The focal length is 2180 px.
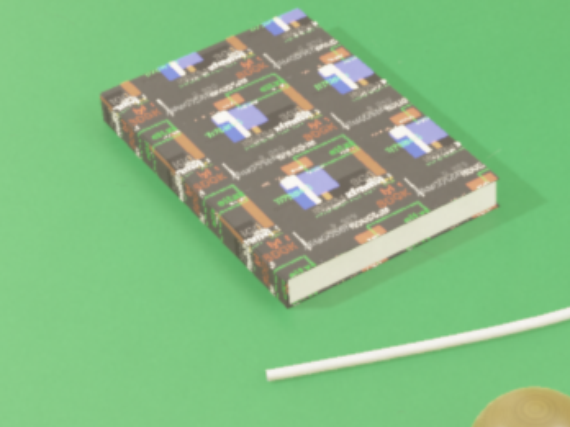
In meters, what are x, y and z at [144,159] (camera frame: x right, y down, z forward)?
(-0.083, -0.032, 1.289)

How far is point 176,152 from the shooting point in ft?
4.142

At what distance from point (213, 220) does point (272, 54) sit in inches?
5.73

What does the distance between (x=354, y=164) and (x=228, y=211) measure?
0.080 m

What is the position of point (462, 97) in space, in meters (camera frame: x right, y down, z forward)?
(0.107, -0.070, 1.319)

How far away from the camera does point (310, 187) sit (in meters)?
1.231

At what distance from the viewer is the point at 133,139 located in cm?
129.2

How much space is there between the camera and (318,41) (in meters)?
1.336

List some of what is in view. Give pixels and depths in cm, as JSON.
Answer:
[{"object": "book", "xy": [298, 156], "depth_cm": 125.3}]

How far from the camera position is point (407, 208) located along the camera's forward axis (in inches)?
47.67

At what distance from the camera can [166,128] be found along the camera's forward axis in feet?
4.202

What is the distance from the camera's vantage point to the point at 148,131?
4.198 feet

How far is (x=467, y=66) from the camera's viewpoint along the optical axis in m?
1.342

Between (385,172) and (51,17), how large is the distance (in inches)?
11.56

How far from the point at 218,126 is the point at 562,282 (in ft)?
0.748
